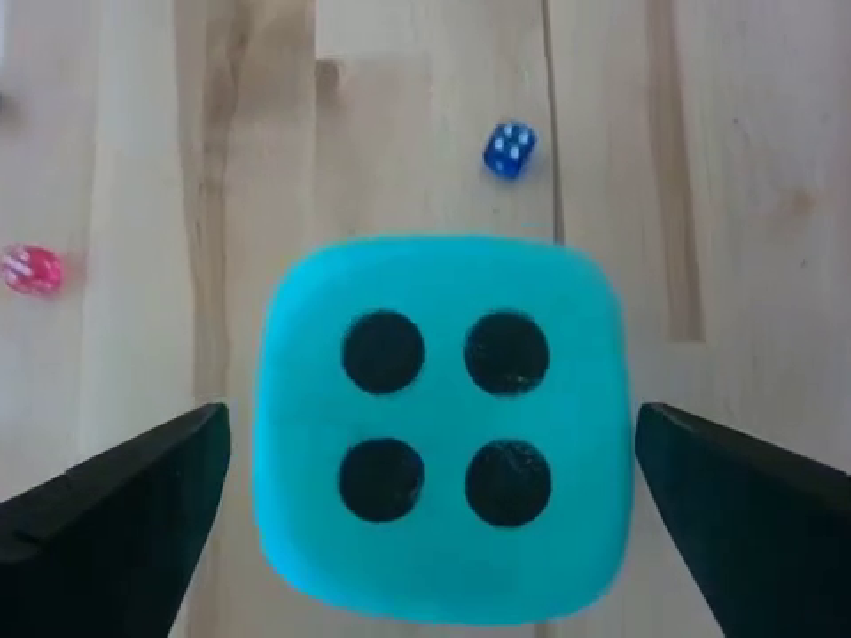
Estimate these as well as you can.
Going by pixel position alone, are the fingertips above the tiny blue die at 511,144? no
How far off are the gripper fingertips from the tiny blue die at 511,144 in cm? 11.7 centimetres
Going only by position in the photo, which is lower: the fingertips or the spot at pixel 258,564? the spot at pixel 258,564
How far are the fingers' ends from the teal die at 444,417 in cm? 0.6 centimetres
